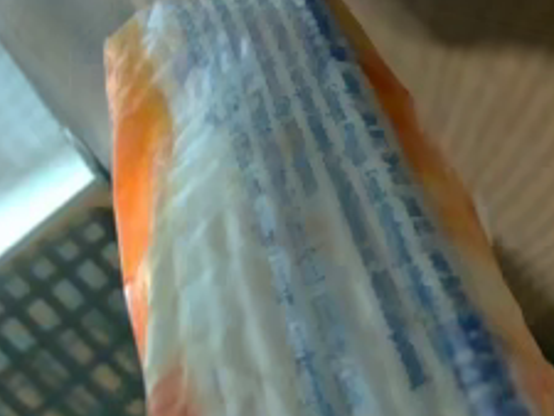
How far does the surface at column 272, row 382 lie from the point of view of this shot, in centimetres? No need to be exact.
The estimated depth of the surface at column 272, row 382 from the camera is 6 centimetres.
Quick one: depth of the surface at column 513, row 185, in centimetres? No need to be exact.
In camera coordinates, the surface at column 513, row 185 has a depth of 14 centimetres.
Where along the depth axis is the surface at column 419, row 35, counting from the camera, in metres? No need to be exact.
The distance between the lens and the surface at column 419, row 35 is 0.13 metres.
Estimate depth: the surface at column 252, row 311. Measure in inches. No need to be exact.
The surface at column 252, row 311 has a depth from the camera of 3 inches.
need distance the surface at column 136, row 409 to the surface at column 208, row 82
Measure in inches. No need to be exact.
The estimated distance from the surface at column 208, row 82 to the surface at column 136, row 409 is 22 inches.
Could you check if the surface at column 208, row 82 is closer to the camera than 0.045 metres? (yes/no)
no
